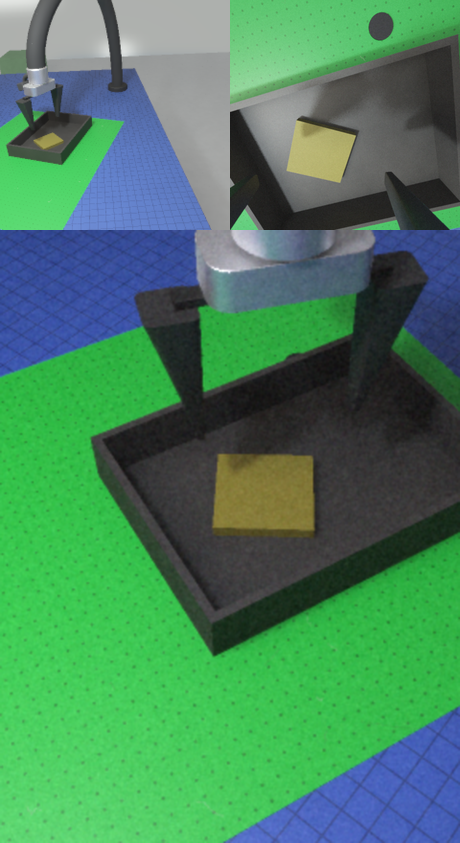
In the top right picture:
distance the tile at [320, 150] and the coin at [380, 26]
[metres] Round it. Just about 0.14 metres.
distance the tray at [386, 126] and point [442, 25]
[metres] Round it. Just about 0.11 metres.
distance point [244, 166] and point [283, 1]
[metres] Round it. Just about 0.17 metres.
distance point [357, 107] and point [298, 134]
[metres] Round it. Just about 0.07 metres.
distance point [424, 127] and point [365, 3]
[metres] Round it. Just about 0.14 metres.
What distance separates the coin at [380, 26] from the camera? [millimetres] The coin at [380, 26] sits about 131 millimetres away.
